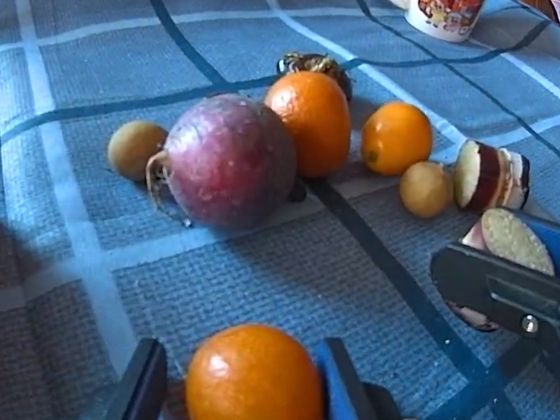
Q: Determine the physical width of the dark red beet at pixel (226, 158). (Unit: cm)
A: roughly 4.8 cm
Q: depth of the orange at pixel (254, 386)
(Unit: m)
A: That's 0.096 m.
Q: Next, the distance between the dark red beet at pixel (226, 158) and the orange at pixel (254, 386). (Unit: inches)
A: About 2.9 in, straight-line.
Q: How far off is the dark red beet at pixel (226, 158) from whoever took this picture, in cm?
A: The camera is 13.8 cm from the dark red beet at pixel (226, 158).
